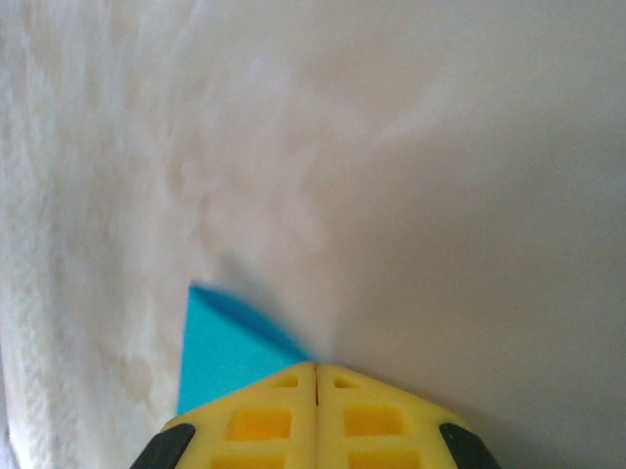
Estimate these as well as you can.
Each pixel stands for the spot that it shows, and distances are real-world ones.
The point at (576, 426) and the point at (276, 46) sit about 0.10 metres from each other.
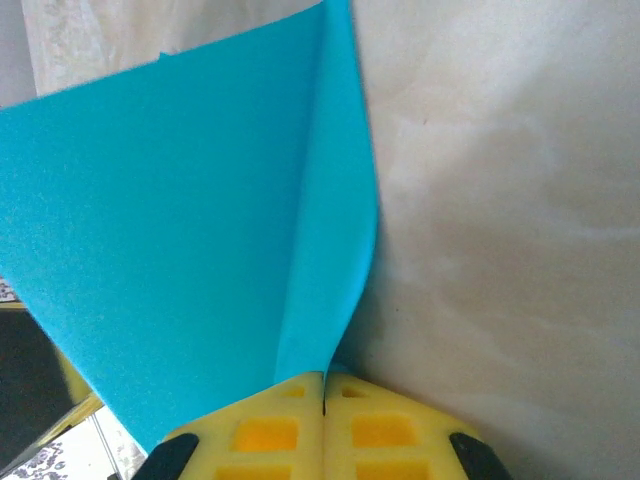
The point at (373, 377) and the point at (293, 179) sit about 0.05 metres from each other.
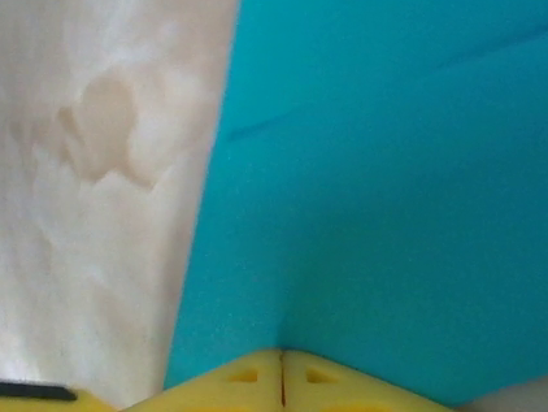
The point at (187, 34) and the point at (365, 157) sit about 0.05 metres from each other.
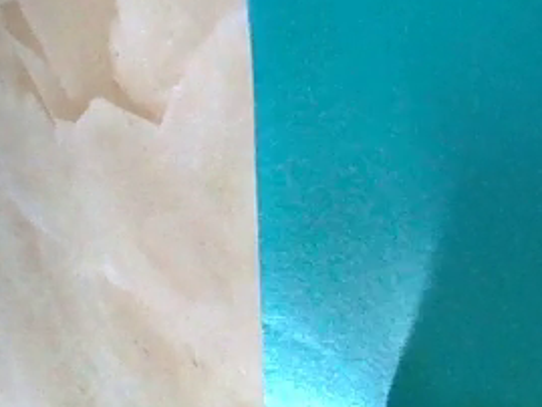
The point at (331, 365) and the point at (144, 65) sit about 0.05 metres from each other.
